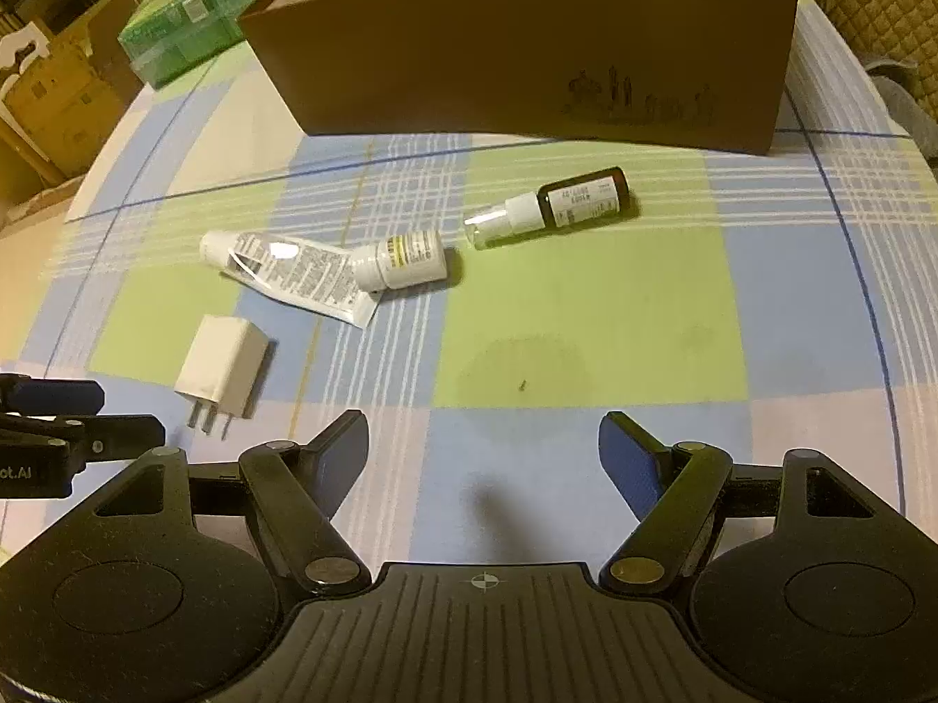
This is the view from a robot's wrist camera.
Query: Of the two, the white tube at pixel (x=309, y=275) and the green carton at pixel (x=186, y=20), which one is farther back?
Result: The green carton
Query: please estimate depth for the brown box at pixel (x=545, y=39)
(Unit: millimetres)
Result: 258 mm
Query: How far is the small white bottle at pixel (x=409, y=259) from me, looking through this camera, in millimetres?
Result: 266 mm
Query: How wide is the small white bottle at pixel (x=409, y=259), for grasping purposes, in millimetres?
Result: 27 mm
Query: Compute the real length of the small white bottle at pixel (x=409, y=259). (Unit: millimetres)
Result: 49 mm
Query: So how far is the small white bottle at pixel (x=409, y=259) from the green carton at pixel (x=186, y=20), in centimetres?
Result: 49.8 cm
